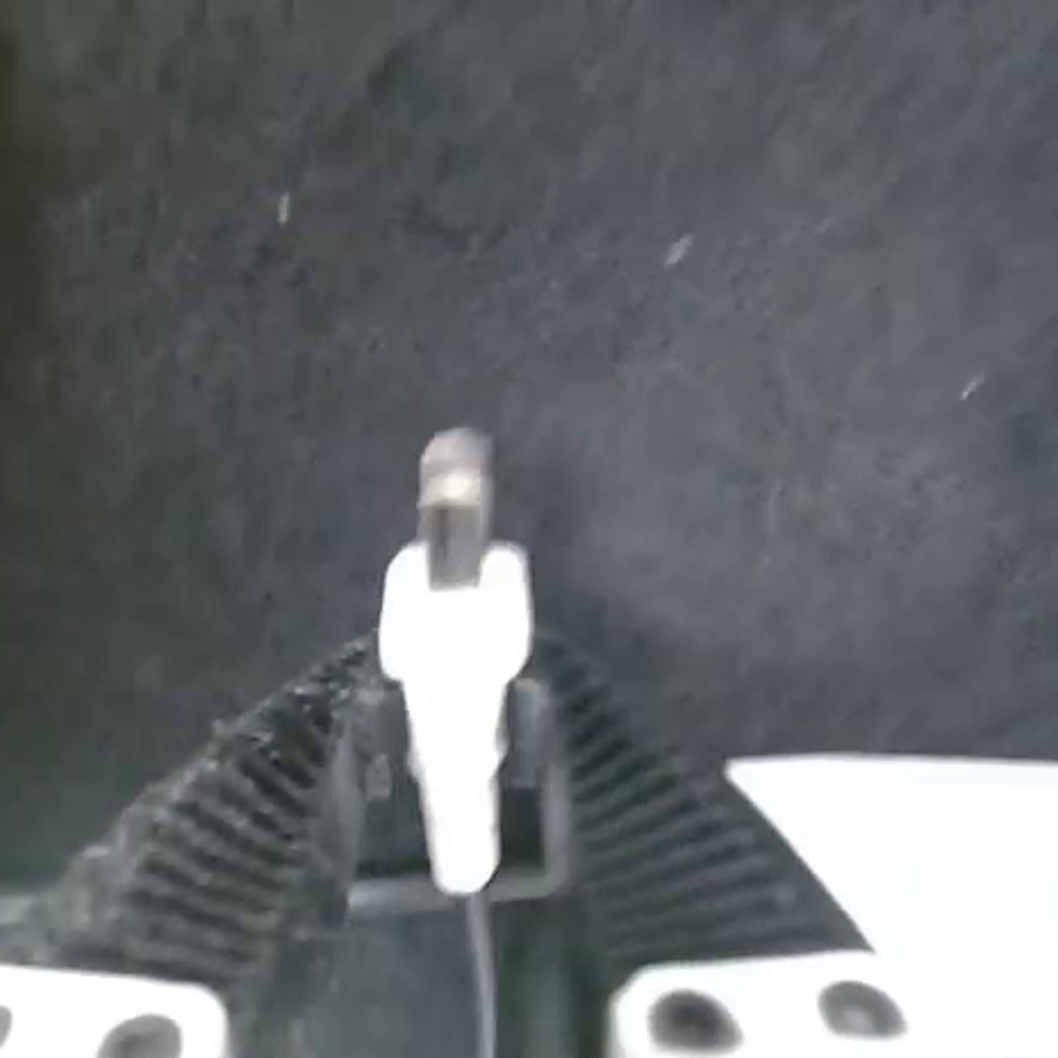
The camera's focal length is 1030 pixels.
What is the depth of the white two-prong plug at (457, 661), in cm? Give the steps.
True size ≈ 1.7 cm
Endpoints: (378, 652), (522, 669)
Size in the image = sqrt((522 - 378)^2 + (669 - 652)^2) = 145 px
Depth = focal length * true size / size in the image = 1030 * 1.7 / 145 = 12.1 cm
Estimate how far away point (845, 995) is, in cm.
7.5
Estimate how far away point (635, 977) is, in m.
0.076
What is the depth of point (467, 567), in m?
0.113
